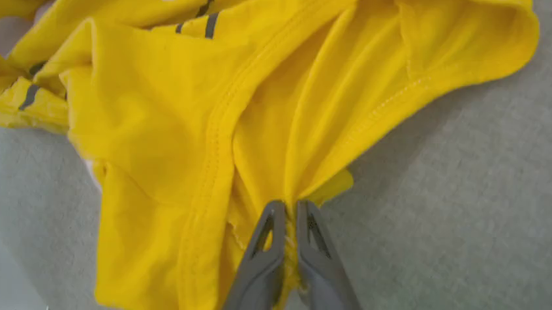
(1) How far does the camera sit from pixel column 42, row 157? Answer in a sentence.
Solution: The image puts pixel column 42, row 157 at a depth of 20.4 cm.
(2) Checking: how far is pixel column 550, row 45 from pixel column 228, row 159? Answer in a sentence.
Solution: The 3D distance between pixel column 550, row 45 and pixel column 228, row 159 comes to 14.7 cm.
(3) What's the distance from my viewpoint to pixel column 428, row 86? Answer in a sentence.
Solution: Pixel column 428, row 86 appears at a camera distance of 12.4 cm.
(4) How far away does pixel column 533, row 105 sit from the point where this was shot? Answer in a sentence.
Solution: The distance between the camera and pixel column 533, row 105 comes out to 12.7 cm.
(5) Please estimate how far pixel column 428, row 86 lies from pixel column 533, row 105. Answer in a sentence.
Solution: In the real scene, pixel column 428, row 86 and pixel column 533, row 105 are separated by 4.7 cm, point to point.
